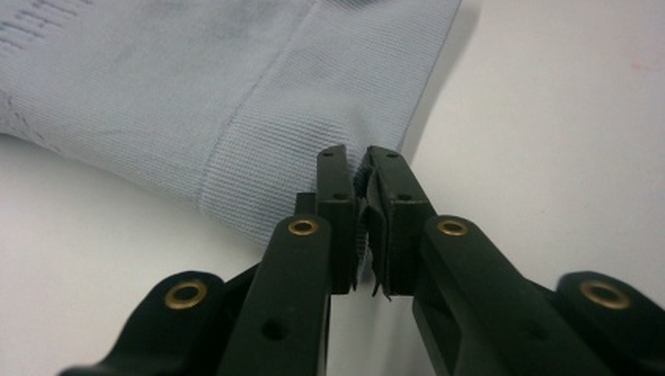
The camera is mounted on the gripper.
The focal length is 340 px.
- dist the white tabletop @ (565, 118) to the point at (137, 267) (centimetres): 17.1
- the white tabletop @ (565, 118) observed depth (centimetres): 12.9
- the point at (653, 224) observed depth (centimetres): 10.6
